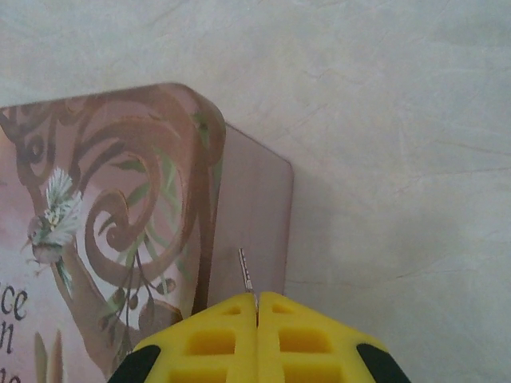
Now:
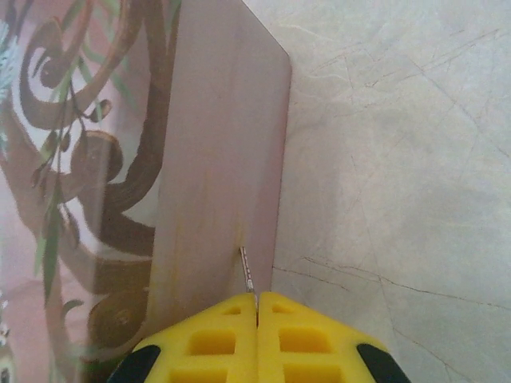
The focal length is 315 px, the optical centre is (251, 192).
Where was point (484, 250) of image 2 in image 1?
[335, 248]
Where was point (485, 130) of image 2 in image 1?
[327, 168]
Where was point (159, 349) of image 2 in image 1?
on the gripper
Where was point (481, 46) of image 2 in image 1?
[319, 114]
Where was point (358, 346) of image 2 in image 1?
on the gripper
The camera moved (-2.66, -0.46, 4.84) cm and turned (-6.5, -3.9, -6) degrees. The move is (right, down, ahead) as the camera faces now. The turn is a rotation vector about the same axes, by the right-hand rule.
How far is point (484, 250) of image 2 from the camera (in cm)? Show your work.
Match in image 1: (335, 248)
Lens distortion: small
Corrected for the turn = (335, 248) rotated by (6.5, 3.9, 6) degrees = (352, 222)
Shift in x = 352 - 484 = -132 px
Pixels from centre = 352 - 251 = 101 px
Depth = (focal length * move right - pixels from centre * move ahead) / shift = (315 * (-2.66) - 101 * 4.84) / (-132) = (-837.9 - 488.84) / (-132) = -1326.74 / (-132) = 10.1 cm
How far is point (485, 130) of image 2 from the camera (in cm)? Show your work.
Match in image 1: (327, 168)
Lens distortion: small
Corrected for the turn = (327, 168) rotated by (6.5, 3.9, 6) degrees = (355, 140)
Shift in x = 355 - 485 = -130 px
Pixels from centre = 355 - 251 = 104 px
Depth = (focal length * move right - pixels from centre * move ahead) / shift = (315 * (-2.66) - 104 * 4.84) / (-130) = (-837.9 - 503.36) / (-130) = -1341.26 / (-130) = 10.3 cm
